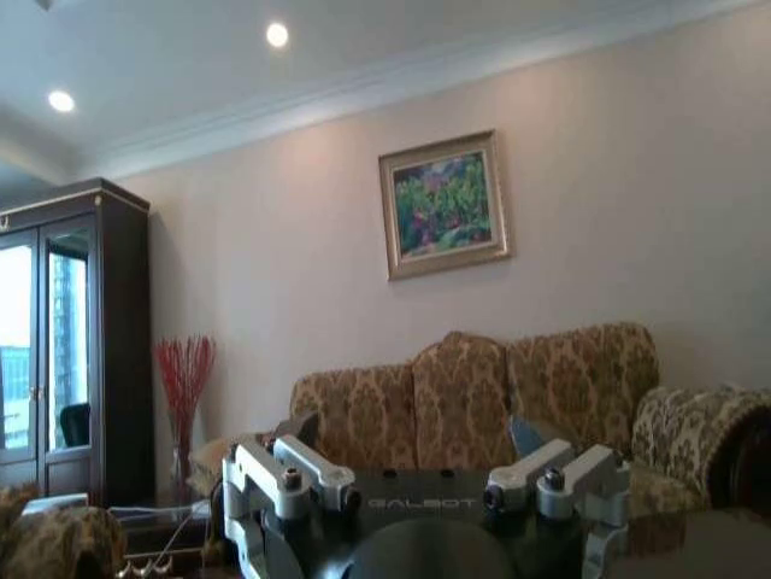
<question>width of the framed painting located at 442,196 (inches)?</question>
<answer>30.9 inches or so.</answer>
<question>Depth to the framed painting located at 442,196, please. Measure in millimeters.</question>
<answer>Depth: 2607 millimeters.</answer>
